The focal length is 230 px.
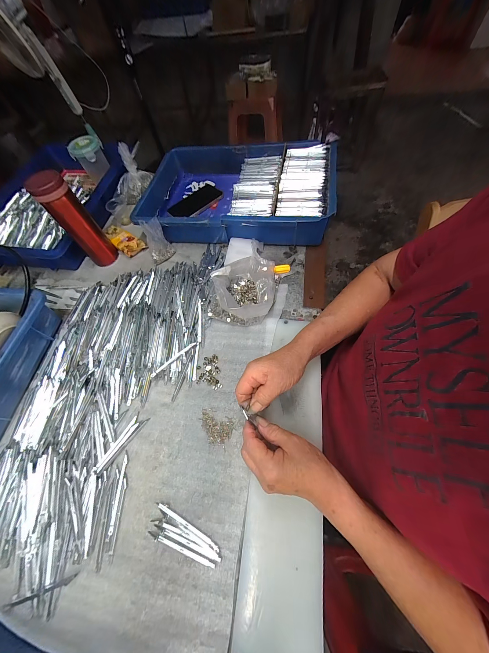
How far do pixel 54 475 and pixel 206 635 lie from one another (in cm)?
26.5

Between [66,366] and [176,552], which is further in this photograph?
[66,366]

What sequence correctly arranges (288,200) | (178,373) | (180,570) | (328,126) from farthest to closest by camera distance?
(328,126) > (288,200) > (178,373) > (180,570)

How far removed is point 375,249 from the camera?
1201 millimetres

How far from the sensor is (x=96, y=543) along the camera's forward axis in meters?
0.295

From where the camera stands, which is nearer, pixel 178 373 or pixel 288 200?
pixel 178 373

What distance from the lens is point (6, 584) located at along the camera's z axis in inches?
11.18

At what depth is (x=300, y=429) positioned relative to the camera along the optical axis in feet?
1.067

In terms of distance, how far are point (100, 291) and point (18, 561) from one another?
412 mm

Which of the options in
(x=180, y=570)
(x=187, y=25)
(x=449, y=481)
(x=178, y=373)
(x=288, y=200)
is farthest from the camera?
(x=187, y=25)

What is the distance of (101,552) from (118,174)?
74.8 centimetres

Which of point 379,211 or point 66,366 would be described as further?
point 379,211

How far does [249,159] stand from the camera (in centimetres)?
56.8

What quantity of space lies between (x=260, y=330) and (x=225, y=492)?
244 mm

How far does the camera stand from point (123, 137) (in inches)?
69.22

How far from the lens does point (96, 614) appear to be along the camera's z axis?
0.264 m

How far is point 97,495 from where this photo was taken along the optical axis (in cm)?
31.8

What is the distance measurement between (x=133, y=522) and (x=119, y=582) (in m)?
0.057

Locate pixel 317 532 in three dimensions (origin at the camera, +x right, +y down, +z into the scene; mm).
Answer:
(86, 244, 271)

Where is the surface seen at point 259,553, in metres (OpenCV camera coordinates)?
(0.018, 0.269, 0.271)

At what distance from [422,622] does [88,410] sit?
445mm

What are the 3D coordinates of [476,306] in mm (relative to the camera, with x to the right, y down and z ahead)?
(173, -15, 170)

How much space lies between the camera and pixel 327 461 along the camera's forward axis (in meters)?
0.250
